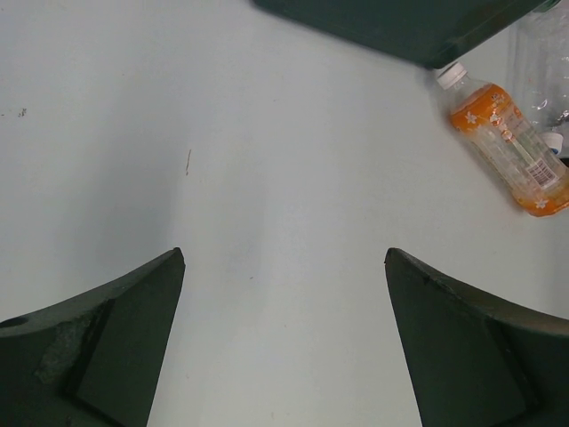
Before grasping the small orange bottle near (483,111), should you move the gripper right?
yes
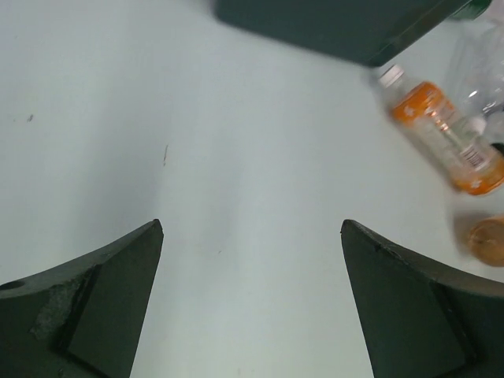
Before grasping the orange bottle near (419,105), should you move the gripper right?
yes
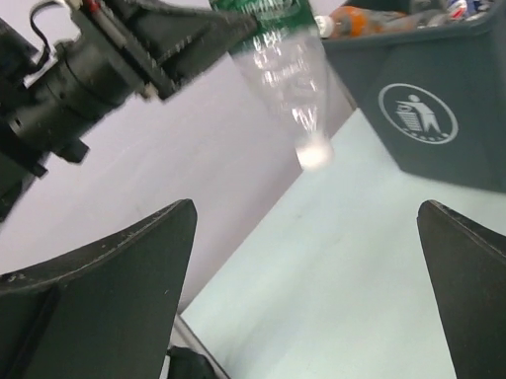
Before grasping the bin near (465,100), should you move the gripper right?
yes
